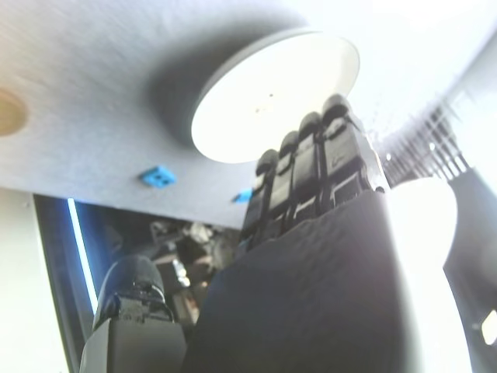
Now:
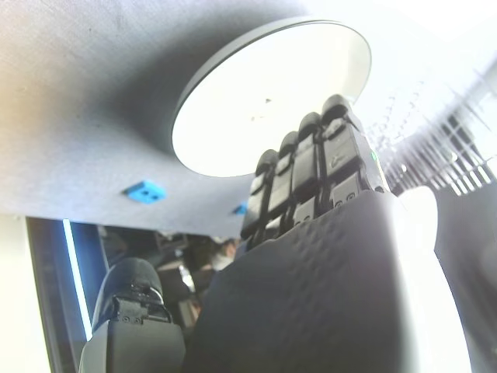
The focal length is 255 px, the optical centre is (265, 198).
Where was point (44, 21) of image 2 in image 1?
[102, 27]
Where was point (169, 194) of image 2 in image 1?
[179, 180]
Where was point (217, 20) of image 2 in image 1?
[235, 28]
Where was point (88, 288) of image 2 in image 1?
[94, 270]
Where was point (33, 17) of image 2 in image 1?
[93, 24]
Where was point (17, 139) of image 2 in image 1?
[60, 124]
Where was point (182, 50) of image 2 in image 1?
[205, 52]
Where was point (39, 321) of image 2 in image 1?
[50, 299]
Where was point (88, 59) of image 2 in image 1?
[130, 58]
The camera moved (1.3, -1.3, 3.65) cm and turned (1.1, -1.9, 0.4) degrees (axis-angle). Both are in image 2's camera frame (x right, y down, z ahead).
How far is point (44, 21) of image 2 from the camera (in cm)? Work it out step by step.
In image 1: (102, 27)
Lens distortion: too large to triangulate
Estimated depth ≈ 11.9 cm
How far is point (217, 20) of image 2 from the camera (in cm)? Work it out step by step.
In image 1: (235, 28)
Lens distortion: small
Corrected for the turn = (235, 28) rotated by (-1.1, 1.9, -0.4) degrees = (243, 36)
Shift in x = 243 - 217 = 26 px
Pixels from centre = 243 - 265 = -22 px
Depth = (focal length · move right - pixels from centre · move ahead) / shift = (255 · 1.3 - (-22) · 3.65) / 26 = (331.5 - (-80.3)) / 26 = 411.8 / 26 = 15.8 cm
